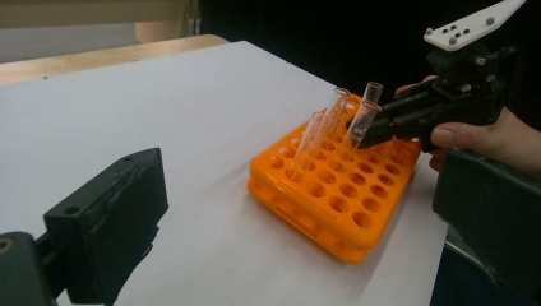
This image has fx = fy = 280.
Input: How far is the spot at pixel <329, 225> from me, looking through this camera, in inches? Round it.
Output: 9 inches
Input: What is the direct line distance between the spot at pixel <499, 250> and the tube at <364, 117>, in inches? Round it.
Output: 8 inches
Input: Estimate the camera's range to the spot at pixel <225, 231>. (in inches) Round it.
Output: 10 inches
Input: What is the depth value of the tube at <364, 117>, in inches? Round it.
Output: 11 inches
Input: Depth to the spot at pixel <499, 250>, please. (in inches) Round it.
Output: 3 inches
